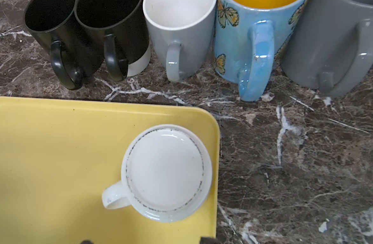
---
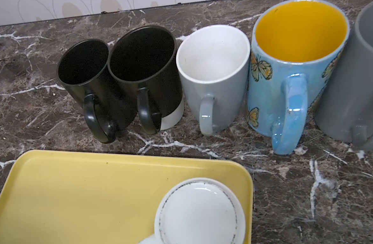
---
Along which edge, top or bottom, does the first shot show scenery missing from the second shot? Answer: bottom
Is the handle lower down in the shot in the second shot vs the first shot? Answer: yes
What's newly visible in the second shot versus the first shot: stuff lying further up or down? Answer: up
